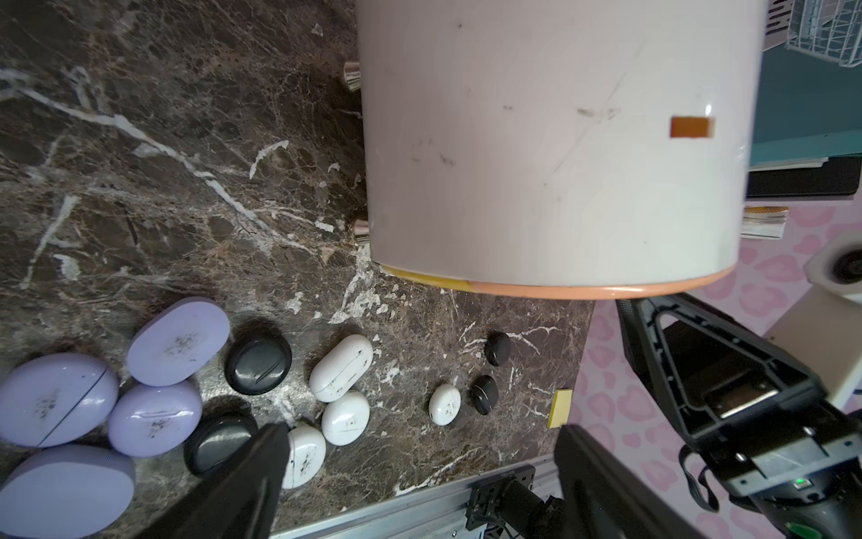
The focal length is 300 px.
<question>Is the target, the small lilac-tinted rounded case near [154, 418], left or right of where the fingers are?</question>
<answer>left</answer>
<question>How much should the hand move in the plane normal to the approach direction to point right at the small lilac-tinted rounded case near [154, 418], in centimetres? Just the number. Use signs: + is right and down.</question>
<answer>-17.6, 8.4</answer>
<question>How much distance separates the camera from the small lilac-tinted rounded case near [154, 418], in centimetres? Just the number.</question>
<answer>19.8</answer>
